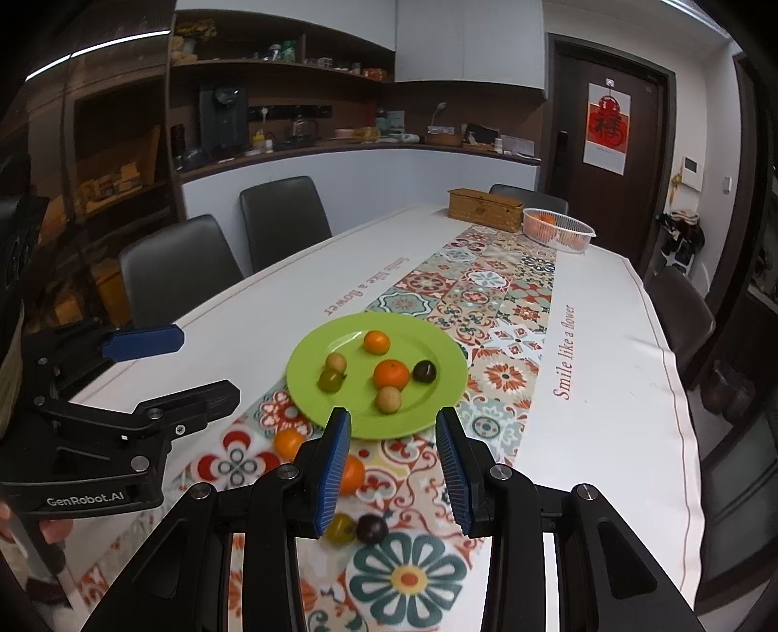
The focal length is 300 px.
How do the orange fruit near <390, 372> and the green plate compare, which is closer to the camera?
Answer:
The orange fruit is in front.
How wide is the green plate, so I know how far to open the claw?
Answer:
I'd put it at 21.6cm.
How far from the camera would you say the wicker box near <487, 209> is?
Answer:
The depth is 91.1cm.
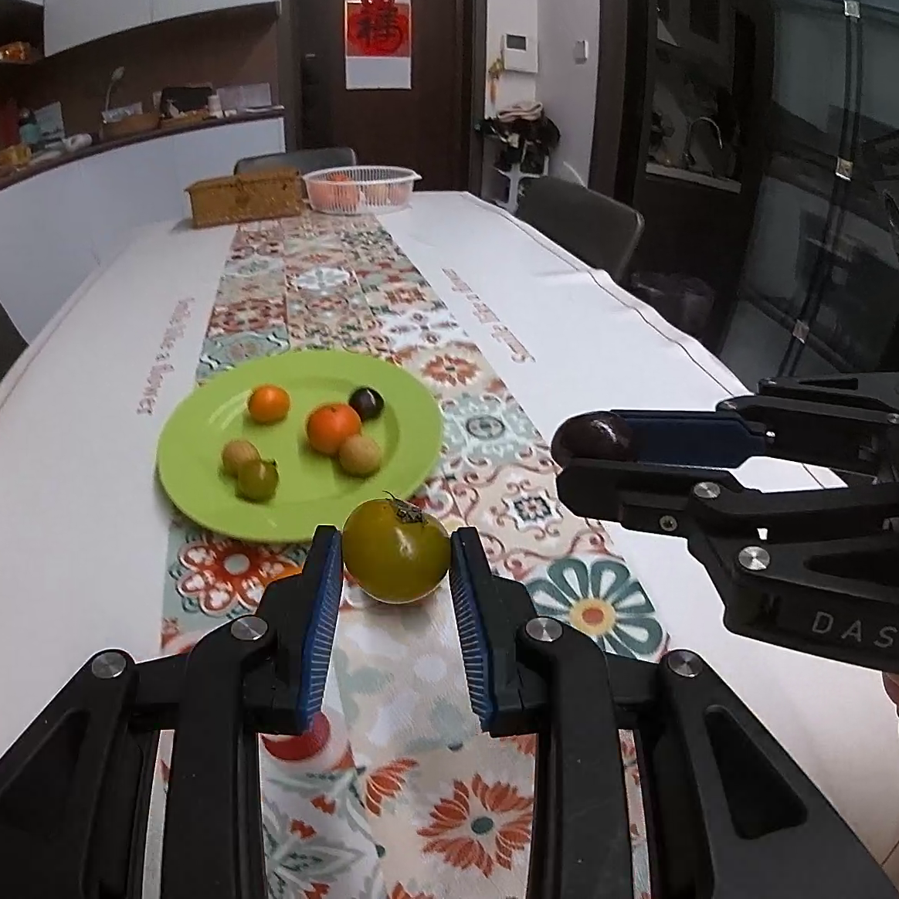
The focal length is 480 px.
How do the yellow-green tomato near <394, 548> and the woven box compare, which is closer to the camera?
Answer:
The yellow-green tomato is in front.
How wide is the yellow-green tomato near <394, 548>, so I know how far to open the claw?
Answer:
I'd put it at 2.9cm.
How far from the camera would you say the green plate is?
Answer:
The depth is 31.9cm.
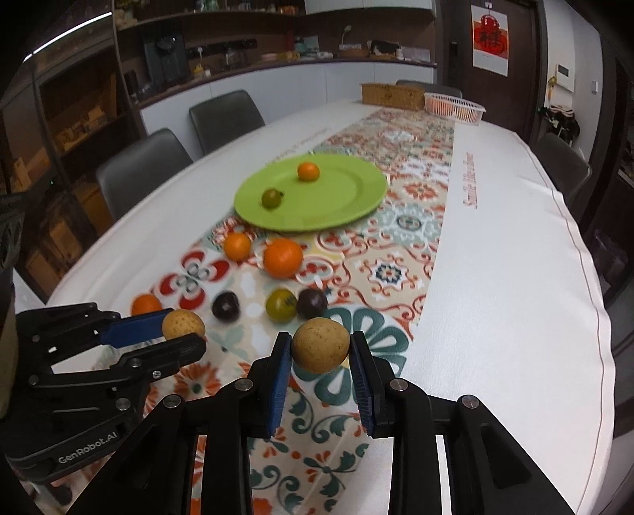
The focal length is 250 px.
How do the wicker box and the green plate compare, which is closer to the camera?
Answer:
The green plate is in front.
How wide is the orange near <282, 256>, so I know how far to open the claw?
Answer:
I'd put it at 3.7cm.
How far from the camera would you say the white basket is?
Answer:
The depth is 65.8cm.
